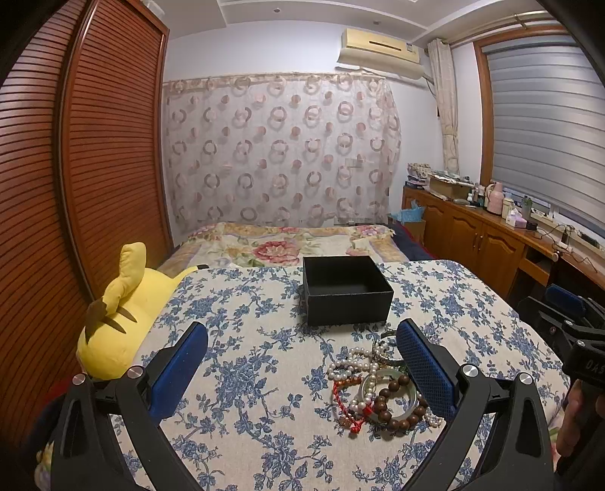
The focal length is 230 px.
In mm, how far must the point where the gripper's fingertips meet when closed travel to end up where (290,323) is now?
231

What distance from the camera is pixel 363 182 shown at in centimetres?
217.0

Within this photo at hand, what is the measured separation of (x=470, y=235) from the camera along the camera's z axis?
1350 mm

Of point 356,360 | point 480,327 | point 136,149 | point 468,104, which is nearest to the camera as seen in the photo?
point 356,360

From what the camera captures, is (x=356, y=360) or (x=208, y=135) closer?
(x=356, y=360)

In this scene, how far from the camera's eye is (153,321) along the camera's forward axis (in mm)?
510

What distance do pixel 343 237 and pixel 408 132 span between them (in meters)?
1.551

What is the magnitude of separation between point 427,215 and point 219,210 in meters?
1.971

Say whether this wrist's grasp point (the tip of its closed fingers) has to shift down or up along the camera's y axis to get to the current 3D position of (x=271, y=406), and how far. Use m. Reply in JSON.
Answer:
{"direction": "down", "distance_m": 0.130}

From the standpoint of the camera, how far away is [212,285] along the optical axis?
0.444 metres

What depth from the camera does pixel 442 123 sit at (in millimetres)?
1724

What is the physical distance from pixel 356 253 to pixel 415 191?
128.9cm

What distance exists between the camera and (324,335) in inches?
12.79

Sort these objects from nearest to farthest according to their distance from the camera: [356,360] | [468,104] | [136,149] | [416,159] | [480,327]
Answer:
[356,360] < [480,327] < [136,149] < [468,104] < [416,159]

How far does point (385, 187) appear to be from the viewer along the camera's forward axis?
7.205 feet

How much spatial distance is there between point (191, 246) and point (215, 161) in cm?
111.6

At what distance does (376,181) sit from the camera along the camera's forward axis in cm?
217.1

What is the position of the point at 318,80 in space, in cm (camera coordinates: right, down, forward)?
(15.5, -166.8, 172.9)

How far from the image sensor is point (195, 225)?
2173 millimetres

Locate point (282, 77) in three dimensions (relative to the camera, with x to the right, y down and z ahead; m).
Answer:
(-0.181, -1.668, 1.687)

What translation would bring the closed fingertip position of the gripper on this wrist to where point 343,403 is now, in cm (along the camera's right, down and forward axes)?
(4.6, 12.8, 8.9)

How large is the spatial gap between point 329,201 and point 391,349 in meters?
2.068

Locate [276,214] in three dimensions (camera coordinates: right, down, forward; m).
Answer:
(-0.249, -0.418, 2.238)

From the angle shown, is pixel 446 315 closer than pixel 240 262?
Yes

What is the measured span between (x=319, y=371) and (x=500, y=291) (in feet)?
4.892

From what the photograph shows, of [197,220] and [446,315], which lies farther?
[197,220]

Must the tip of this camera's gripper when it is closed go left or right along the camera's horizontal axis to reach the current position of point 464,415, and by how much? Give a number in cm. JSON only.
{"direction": "right", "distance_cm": 4.6}
